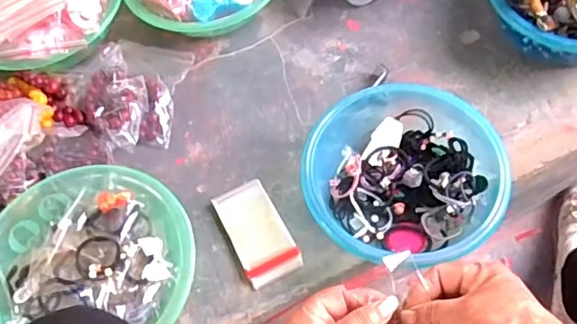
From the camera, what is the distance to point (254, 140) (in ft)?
2.427

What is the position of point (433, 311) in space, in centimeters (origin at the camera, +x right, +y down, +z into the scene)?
(10.4, 10.6, 39.6)

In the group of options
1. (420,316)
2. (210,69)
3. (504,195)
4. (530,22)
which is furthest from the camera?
(210,69)

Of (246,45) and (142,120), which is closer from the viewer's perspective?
(142,120)

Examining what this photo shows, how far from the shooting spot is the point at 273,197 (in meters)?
0.694

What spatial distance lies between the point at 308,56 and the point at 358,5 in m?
0.110

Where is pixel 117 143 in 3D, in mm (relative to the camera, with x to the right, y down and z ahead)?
(-219, -24, 711)

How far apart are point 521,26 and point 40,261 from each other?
64.6 cm

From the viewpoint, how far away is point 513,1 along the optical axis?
71.0cm

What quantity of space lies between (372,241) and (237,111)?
0.857ft

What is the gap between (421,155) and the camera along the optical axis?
68.8cm

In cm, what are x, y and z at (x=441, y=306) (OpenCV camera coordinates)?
(10.9, 10.2, 39.4)

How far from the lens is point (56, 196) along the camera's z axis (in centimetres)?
67.5

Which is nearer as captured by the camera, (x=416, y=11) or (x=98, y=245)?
(x=98, y=245)

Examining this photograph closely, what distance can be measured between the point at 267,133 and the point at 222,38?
0.183m

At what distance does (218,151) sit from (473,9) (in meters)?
0.429

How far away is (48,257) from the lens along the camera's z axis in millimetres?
608

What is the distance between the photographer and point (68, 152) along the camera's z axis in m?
0.717

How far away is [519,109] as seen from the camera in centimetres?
73.4

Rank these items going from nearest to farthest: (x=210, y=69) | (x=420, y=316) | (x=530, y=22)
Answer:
(x=420, y=316) → (x=530, y=22) → (x=210, y=69)

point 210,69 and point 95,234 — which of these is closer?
point 95,234

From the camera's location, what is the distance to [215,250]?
667 mm

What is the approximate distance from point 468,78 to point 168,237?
1.488 ft
